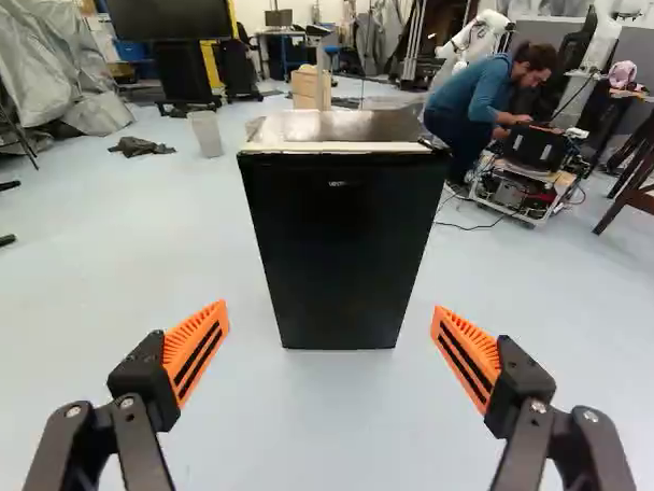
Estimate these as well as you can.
Need the camera-distance difference: the spot at (460, 54) minus the spot at (537, 71). Use feet.
Answer:
1.8 ft
Work out how far the spot at (364, 326) is from the camera's viewpoint. Use feet.
Answer:
2.9 ft
I need to know: is the spot at (627, 195) nearer the camera than the spot at (422, 39) is?
Answer:
yes
Estimate the camera's range to the spot at (168, 428). Use feet.
Answer:
0.4 ft
Tell me the distance from the viewpoint to the spot at (535, 205). Use feet.
Answer:
5.0 ft
